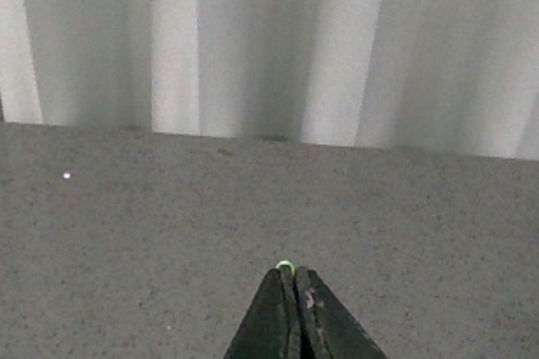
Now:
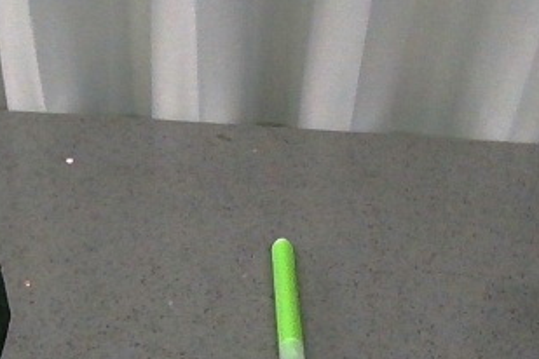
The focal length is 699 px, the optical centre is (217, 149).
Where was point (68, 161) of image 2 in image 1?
[66, 176]
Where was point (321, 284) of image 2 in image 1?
hidden
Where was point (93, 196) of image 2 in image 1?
[90, 212]
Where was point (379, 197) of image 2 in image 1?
[384, 216]
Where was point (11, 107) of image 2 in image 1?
[7, 118]
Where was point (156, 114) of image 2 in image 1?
[155, 126]
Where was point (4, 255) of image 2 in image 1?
out of view
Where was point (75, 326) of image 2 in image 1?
[71, 353]
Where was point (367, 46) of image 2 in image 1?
[373, 60]
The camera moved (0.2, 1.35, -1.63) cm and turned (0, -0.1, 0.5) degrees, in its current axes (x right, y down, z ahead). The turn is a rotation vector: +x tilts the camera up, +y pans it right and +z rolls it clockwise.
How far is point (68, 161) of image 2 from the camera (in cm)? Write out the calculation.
In image 1: (66, 176)
Lens distortion: small
Corrected for the turn = (66, 176) rotated by (0, 0.1, -0.5) degrees = (68, 177)
Shift in y = 177 - 161 = 16 px
Pixels from centre = 177 - 149 = 28 px
Depth = (focal length * move down - pixels from centre * move ahead) / shift = (699 * 1.35 - 28 * (-1.63)) / 16 = (943.65 - (-45.64)) / 16 = 989.29 / 16 = 61.8 cm
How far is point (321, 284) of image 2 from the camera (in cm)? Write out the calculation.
In image 1: hidden, so can't triangulate
Depth by eye ~ 49.5 cm
